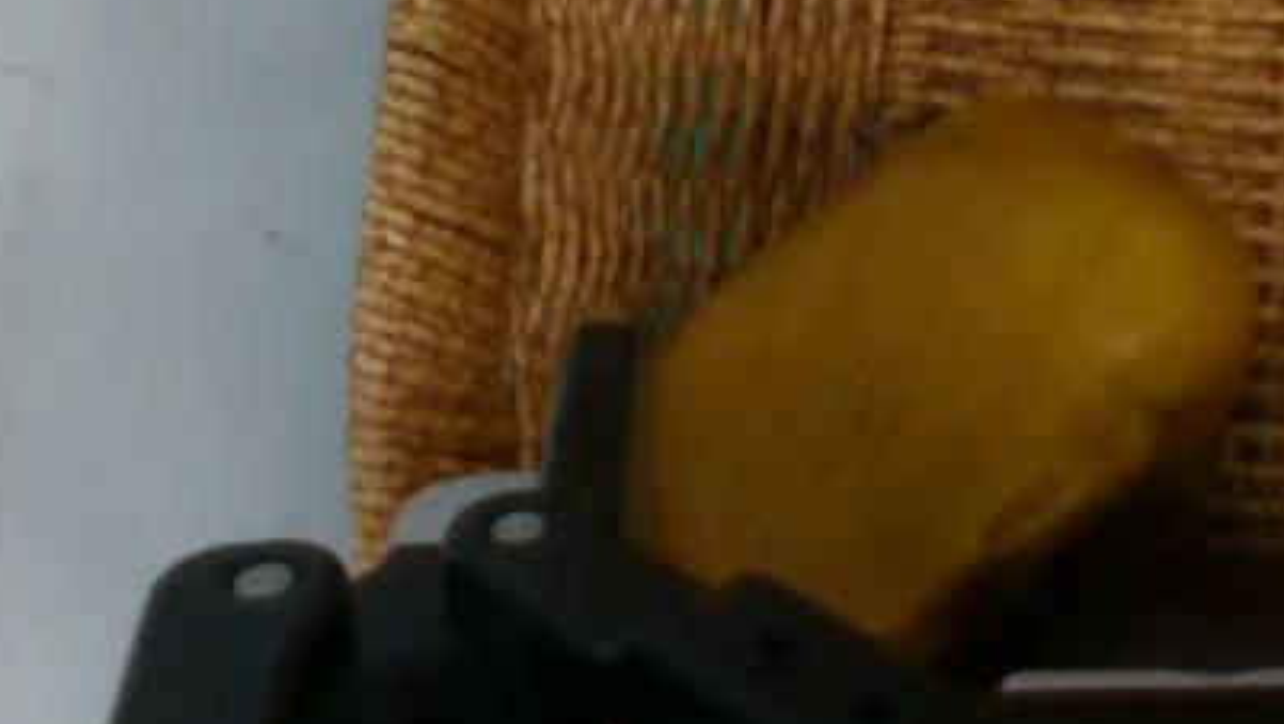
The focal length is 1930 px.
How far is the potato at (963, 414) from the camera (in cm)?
22.8
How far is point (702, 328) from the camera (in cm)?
23.8
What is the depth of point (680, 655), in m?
0.115
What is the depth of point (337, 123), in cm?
34.4
